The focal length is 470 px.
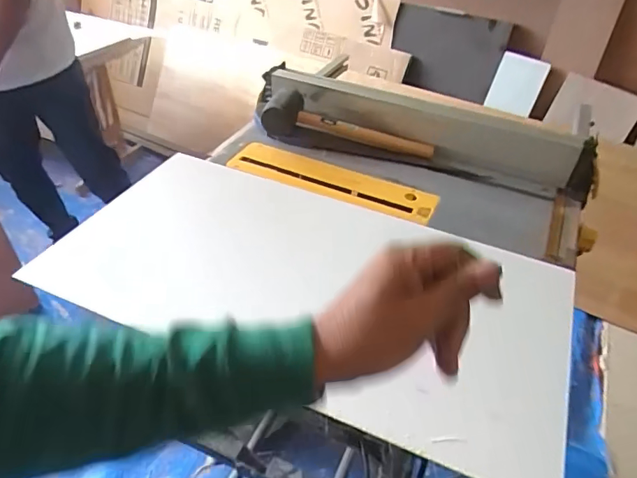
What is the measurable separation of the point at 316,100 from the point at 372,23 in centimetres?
120.4

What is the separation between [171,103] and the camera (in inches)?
99.58

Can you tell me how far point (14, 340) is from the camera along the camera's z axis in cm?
28.9

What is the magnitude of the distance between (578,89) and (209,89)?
1.64 m

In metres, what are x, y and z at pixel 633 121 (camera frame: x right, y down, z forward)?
(1.165, -0.435, 1.741)

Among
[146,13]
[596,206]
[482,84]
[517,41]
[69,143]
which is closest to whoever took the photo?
[69,143]

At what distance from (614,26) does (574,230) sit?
1376 mm

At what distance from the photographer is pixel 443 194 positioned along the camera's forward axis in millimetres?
789

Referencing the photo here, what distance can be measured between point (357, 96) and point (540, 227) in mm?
400

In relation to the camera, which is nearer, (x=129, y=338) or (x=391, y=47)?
(x=129, y=338)

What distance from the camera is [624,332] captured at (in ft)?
5.49

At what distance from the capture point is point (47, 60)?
3.877ft

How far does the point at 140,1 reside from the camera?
229.3 cm

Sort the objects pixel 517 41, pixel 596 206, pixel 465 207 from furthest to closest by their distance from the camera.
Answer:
pixel 517 41 → pixel 596 206 → pixel 465 207

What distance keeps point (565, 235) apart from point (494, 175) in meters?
0.16

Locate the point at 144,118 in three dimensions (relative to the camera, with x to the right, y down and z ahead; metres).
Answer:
(-0.939, -0.652, 2.550)

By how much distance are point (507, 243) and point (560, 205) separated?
6.31 inches

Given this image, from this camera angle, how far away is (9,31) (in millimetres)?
1095

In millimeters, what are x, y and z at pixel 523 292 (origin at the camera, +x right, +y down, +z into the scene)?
(254, 66, 583)

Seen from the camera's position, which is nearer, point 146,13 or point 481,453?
point 481,453

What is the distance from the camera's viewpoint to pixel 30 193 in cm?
160.7

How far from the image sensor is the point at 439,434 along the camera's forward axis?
1.450ft

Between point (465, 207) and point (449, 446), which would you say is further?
point (465, 207)
